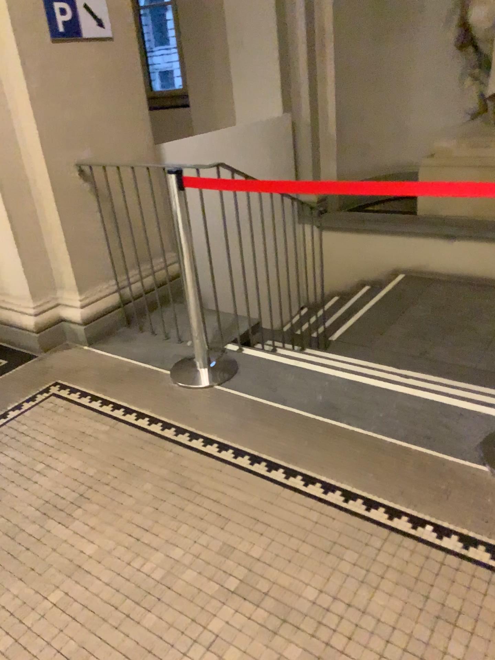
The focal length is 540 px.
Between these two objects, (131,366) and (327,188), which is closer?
(327,188)

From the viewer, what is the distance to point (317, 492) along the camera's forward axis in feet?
6.29

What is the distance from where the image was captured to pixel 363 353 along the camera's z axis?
12.2ft

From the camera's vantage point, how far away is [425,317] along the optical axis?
4.22m

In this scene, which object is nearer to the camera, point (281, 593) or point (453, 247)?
point (281, 593)

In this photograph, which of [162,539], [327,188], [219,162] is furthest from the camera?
[219,162]

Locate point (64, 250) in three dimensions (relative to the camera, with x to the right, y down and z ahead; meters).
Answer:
(-1.04, -0.41, 3.09)

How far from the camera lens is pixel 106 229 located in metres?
3.17

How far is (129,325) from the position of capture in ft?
11.2

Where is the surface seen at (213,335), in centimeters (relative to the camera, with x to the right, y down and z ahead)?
(-19, 7, 315)

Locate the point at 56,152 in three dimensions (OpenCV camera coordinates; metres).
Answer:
(-1.03, -0.93, 2.95)

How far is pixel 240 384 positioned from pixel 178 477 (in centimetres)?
67

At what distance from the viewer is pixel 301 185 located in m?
2.10

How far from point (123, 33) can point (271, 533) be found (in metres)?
2.86

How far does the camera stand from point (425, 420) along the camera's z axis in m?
2.23

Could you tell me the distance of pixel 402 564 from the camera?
63.5 inches

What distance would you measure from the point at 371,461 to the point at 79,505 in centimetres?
109

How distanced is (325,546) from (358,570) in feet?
0.42

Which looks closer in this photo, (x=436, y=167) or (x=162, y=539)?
(x=162, y=539)

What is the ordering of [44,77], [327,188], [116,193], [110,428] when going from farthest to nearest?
[116,193] → [44,77] → [110,428] → [327,188]

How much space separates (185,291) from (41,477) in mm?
1046

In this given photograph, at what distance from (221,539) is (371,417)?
0.85 metres

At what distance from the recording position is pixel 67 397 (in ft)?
8.81
